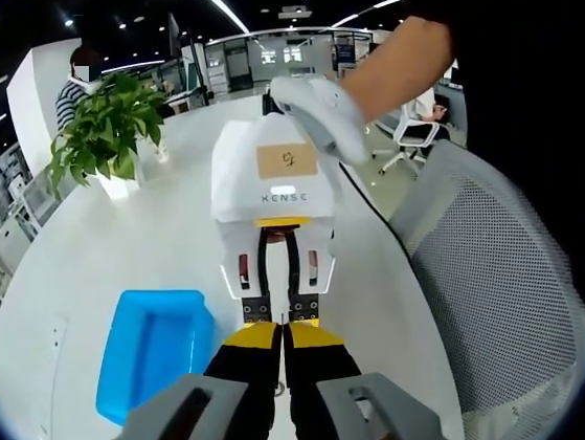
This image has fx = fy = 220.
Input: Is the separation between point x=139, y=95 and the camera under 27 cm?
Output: no
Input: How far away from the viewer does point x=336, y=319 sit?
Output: approx. 23.0 cm
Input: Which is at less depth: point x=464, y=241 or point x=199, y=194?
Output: point x=464, y=241
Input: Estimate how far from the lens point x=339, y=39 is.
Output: approx. 409.0 cm
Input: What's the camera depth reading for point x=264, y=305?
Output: approx. 15.8 cm
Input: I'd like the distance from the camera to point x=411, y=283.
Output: approx. 25.1 cm
